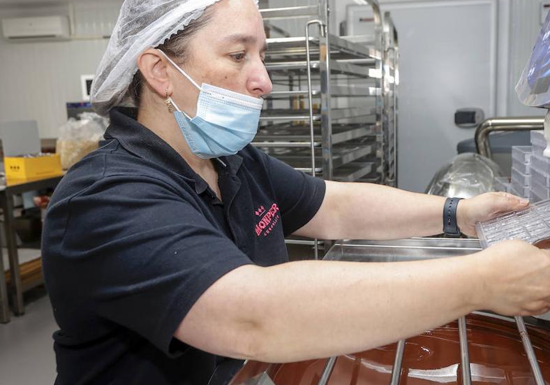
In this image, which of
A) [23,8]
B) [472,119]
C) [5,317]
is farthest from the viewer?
[23,8]

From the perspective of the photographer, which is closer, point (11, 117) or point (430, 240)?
point (430, 240)

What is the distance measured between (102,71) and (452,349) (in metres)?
0.87

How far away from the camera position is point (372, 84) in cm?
386

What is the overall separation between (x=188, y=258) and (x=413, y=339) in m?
0.51

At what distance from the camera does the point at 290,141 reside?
8.74 ft

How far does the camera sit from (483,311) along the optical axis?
103cm

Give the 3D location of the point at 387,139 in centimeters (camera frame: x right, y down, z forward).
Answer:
(79, -37, 370)

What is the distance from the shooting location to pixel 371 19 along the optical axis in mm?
4747

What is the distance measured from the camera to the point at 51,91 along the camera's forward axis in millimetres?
7957

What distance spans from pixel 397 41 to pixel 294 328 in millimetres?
3851

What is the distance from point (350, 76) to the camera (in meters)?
3.25

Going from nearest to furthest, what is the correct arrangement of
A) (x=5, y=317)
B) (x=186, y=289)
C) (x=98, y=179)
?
(x=186, y=289), (x=98, y=179), (x=5, y=317)

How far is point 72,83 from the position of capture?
25.8 feet

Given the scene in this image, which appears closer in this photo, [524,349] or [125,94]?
[524,349]

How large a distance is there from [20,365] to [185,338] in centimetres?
264

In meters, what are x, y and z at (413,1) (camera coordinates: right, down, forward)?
(1.22, -1.68, 4.64)

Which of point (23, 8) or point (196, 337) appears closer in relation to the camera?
point (196, 337)

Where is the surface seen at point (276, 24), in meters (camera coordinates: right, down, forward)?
(0.02, -1.65, 5.29)

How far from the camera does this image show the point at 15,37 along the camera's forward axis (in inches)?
302

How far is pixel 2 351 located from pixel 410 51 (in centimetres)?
381

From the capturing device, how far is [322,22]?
2.23 meters

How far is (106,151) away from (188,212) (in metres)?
0.24
